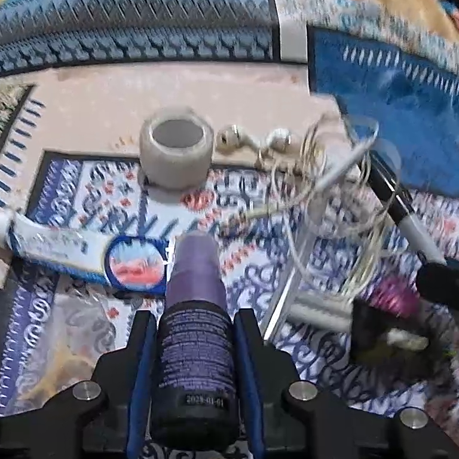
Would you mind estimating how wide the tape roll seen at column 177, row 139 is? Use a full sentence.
The width of the tape roll seen at column 177, row 139 is 3.5 cm.
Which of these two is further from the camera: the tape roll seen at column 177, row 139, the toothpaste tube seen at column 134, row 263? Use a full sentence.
Between the tape roll seen at column 177, row 139 and the toothpaste tube seen at column 134, row 263, the greater distance from the camera belongs to the tape roll.
